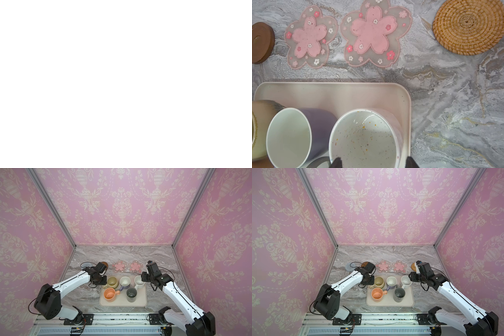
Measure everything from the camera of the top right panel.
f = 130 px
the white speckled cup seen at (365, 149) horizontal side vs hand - Left
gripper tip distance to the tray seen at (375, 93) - 16.7cm
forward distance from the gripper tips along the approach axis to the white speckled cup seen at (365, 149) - 10.7cm
